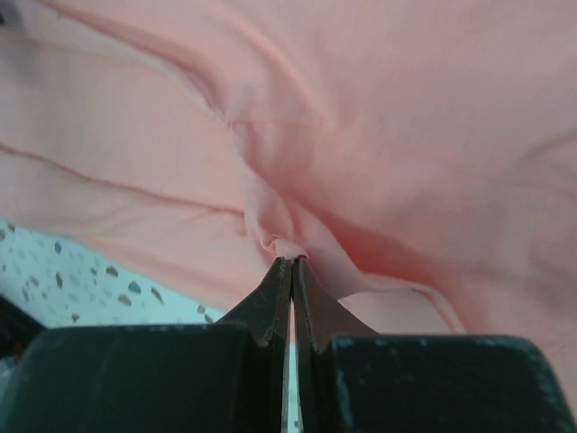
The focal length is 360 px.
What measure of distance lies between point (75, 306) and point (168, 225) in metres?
0.214

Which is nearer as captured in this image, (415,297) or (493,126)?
(493,126)

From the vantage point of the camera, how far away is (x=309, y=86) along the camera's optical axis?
196 millimetres

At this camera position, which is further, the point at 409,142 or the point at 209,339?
the point at 409,142

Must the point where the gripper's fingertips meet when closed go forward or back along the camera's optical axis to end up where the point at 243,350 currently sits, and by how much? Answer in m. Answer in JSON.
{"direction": "back", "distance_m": 0.111}

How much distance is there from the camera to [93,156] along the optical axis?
1.005 feet

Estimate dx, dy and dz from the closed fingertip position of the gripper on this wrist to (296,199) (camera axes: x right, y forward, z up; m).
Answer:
(0.002, 0.060, 0.031)

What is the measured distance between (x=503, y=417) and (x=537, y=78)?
0.165 m

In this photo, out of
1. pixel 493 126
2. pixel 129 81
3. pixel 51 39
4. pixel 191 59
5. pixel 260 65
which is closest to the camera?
pixel 493 126

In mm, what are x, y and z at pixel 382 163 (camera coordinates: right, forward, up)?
(46, 189, 31)

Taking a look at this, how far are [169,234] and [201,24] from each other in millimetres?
154

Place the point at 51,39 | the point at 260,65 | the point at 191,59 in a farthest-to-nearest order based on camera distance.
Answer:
the point at 51,39 → the point at 191,59 → the point at 260,65

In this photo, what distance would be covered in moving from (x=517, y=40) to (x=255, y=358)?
0.171m

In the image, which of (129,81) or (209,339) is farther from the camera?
(129,81)

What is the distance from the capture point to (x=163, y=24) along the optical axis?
228 millimetres

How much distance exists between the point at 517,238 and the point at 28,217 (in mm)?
457

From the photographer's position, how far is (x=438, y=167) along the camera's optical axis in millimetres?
177

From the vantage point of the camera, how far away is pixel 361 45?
0.177m

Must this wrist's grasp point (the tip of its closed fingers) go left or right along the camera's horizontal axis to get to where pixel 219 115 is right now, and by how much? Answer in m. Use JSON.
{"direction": "left", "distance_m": 0.047}

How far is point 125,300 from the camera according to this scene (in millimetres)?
348

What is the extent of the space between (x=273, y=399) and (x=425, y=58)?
0.164 m

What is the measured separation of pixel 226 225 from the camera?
252 millimetres

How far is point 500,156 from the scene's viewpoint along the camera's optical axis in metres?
0.163

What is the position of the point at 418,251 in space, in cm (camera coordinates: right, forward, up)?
(6.7, 19.2, -1.6)

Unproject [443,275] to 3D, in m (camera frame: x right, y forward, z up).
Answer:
(0.078, 0.188, -0.028)

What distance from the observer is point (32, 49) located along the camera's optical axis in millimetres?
304

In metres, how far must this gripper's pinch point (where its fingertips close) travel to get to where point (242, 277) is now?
0.115
